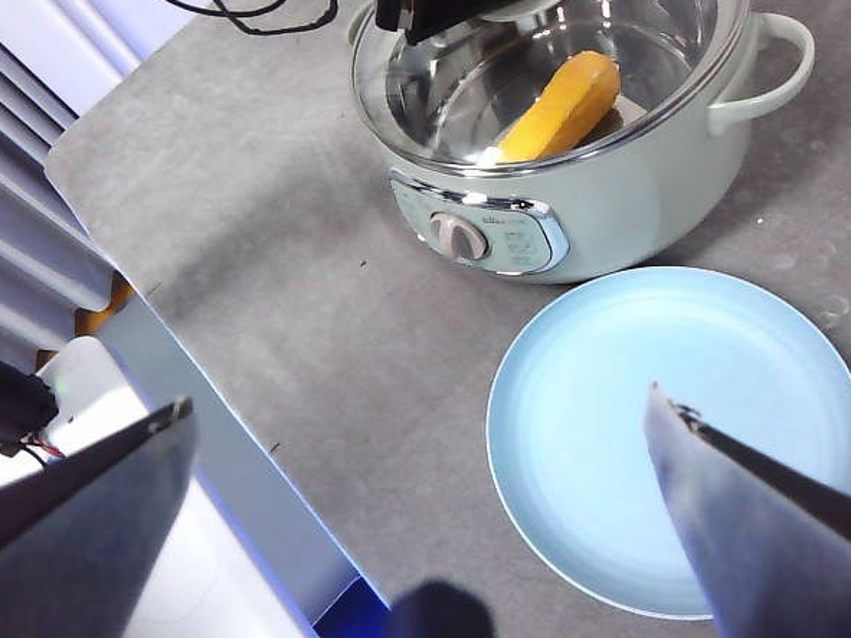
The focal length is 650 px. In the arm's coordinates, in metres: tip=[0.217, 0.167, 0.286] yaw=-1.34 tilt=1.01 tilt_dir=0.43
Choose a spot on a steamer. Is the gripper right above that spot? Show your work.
Steamer: at (604, 192)
Spot straight below the gripper: (570, 620)
Error right in the picture ≈ 0.052 m
Error up in the picture ≈ 0.192 m
Picture right, in the arm's axes = (cos(yaw), sin(yaw)) = (cos(-1.34), sin(-1.34)) = (0.229, -0.973)
Picture up, in the arm's axes = (-sin(yaw), cos(yaw)) = (0.973, 0.229)
Move = error right × picture right + error up × picture up = 0.052 × (0.229, -0.973) + 0.192 × (0.973, 0.229) = (0.199, -0.007) m
New position = tip + move = (0.217, 0.167) + (0.199, -0.007) = (0.416, 0.160) m
Length of the move = √(0.199² + (-0.007)²) = 0.199 m
Lined up (within 0.02 m)? 0.199 ≥ 0.02, so no
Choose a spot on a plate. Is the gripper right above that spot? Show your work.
Plate: at (589, 437)
Spot straight below the gripper: (570, 620)
Error right in the picture ≈ 0.024 m
Error up in the picture ≈ 0.098 m
Picture right, in the arm's axes = (cos(yaw), sin(yaw)) = (cos(-1.34), sin(-1.34)) = (0.229, -0.973)
Picture up, in the arm's axes = (-sin(yaw), cos(yaw)) = (0.973, 0.229)
Move = error right × picture right + error up × picture up = 0.024 × (0.229, -0.973) + 0.098 × (0.973, 0.229) = (0.101, -0.001) m
New position = tip + move = (0.217, 0.167) + (0.101, -0.001) = (0.318, 0.166) m
Length of the move = √(0.101² + (-0.001)²) = 0.101 m
Lined up (within 0.02 m)? 0.101 ≥ 0.02, so no
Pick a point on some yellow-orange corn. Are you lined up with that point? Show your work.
Yellow-orange corn: at (560, 107)
Spot straight below the gripper: (570, 620)
Error right in the picture ≈ 0.037 m
Error up in the picture ≈ 0.282 m
Picture right, in the arm's axes = (cos(yaw), sin(yaw)) = (cos(-1.34), sin(-1.34)) = (0.229, -0.973)
Picture up, in the arm's axes = (-sin(yaw), cos(yaw)) = (0.973, 0.229)
Move = error right × picture right + error up × picture up = 0.037 × (0.229, -0.973) + 0.282 × (0.973, 0.229) = (0.283, 0.029) m
New position = tip + move = (0.217, 0.167) + (0.283, 0.029) = (0.500, 0.196) m
Length of the move = √(0.283² + 0.029²) = 0.284 m
Lined up (within 0.02 m)? 0.284 ≥ 0.02, so no
